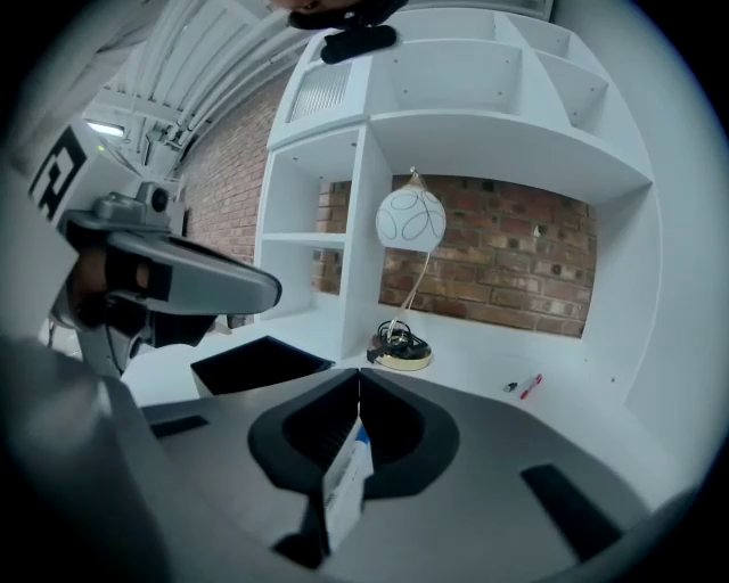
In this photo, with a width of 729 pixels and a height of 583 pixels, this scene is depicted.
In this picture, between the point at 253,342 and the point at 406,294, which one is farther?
the point at 406,294

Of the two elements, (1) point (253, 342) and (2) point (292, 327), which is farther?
(2) point (292, 327)

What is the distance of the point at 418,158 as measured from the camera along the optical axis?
1.255 ft

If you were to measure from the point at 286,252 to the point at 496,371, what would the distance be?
2.128ft

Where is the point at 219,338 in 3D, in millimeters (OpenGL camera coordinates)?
(-343, -128, -333)

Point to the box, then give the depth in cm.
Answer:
(256,366), 15.3 cm

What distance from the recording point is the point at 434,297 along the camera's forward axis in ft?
1.790

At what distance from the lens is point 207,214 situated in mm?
1185

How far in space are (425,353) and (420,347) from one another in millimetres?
29

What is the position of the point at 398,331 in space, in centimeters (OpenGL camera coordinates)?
(8.5, -11.0, -39.7)

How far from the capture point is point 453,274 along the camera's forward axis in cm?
51.5

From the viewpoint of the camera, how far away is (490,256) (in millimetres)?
463

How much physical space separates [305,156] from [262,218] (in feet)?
0.677

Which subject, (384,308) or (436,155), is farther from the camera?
(384,308)

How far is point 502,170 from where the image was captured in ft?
1.062

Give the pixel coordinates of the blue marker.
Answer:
(347, 479)

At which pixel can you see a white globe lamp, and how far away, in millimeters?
[410, 221], 260 millimeters

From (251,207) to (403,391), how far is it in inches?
47.04

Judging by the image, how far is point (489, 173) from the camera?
360 millimetres

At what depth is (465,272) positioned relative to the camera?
50.0 cm
